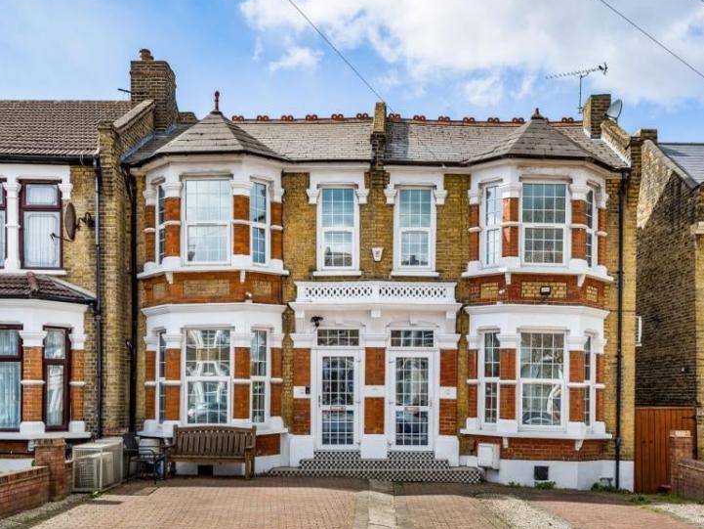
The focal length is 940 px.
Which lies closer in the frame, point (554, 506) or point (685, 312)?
point (554, 506)

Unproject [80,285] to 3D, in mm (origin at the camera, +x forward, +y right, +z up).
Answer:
(21357, -6060, -460)

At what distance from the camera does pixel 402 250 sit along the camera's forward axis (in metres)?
21.8

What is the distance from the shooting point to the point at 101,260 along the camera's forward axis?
841 inches

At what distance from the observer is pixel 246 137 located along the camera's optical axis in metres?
21.7

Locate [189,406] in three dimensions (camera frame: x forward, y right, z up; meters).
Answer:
(20.92, -3.56, -3.12)

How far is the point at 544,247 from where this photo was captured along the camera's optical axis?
68.2ft

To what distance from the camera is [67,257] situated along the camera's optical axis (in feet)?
70.4

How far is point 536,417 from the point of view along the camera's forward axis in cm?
2067

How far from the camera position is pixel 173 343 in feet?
68.6

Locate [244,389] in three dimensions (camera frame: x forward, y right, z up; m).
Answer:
(20.62, -2.33, -2.72)

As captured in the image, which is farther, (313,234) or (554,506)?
(313,234)

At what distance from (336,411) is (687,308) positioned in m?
8.80

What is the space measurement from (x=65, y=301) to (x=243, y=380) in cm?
418

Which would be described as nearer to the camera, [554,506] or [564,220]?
[554,506]

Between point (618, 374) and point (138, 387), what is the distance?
36.2ft

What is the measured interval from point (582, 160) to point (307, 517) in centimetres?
1024

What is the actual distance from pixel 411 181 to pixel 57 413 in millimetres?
9372

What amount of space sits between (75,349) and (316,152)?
702cm

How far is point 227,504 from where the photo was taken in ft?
53.3

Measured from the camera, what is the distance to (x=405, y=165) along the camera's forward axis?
70.9 feet
